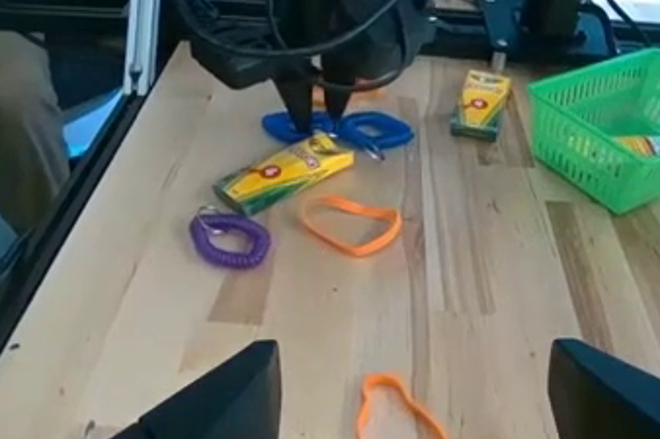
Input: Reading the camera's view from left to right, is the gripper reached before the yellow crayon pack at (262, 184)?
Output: No
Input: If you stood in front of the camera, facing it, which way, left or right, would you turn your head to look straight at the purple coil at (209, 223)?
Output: Right
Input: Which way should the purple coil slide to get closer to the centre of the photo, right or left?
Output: Right
